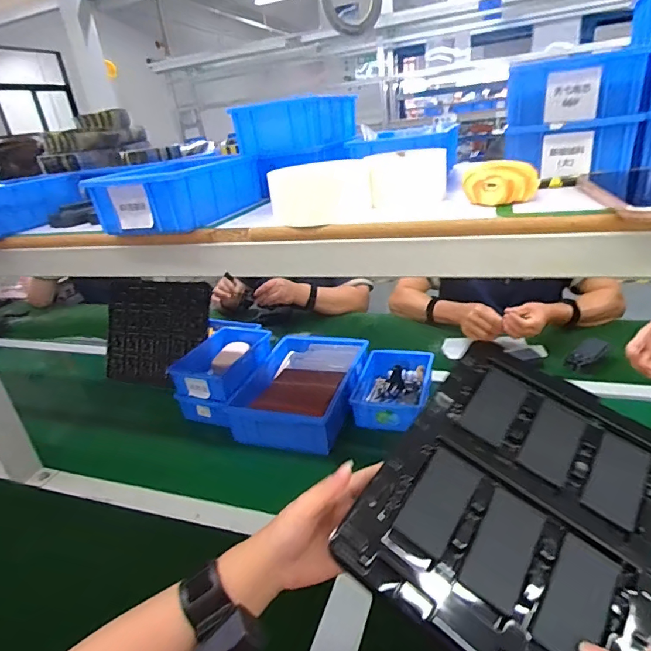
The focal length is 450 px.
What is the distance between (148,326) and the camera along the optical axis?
110.5 centimetres

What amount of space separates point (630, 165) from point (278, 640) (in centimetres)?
64.1

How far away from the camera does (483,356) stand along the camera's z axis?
1.594ft

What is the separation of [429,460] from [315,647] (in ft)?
0.913

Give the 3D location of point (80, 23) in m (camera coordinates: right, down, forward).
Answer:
(-0.494, -0.609, 0.908)

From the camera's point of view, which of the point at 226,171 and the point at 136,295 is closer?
the point at 226,171

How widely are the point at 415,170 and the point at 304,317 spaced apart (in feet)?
2.885

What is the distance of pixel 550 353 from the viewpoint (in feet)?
3.329

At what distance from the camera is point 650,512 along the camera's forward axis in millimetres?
382

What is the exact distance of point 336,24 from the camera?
777 mm

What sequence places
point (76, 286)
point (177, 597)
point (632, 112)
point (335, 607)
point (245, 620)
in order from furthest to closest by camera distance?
point (76, 286), point (335, 607), point (632, 112), point (177, 597), point (245, 620)

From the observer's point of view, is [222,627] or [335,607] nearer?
[222,627]

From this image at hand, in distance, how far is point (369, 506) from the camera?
364 mm

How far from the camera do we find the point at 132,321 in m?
1.111

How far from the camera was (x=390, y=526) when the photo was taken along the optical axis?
357mm

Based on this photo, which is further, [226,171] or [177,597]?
[226,171]

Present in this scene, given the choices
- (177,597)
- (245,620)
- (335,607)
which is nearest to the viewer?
(245,620)

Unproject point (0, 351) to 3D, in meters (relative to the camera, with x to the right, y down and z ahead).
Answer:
(-1.056, 0.085, 1.464)

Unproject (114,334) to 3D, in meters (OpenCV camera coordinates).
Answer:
(-0.524, 0.023, 1.119)

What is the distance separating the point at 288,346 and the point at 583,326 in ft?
2.290

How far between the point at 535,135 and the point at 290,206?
28.2 centimetres

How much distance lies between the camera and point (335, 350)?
3.246 feet

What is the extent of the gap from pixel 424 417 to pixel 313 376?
479 mm
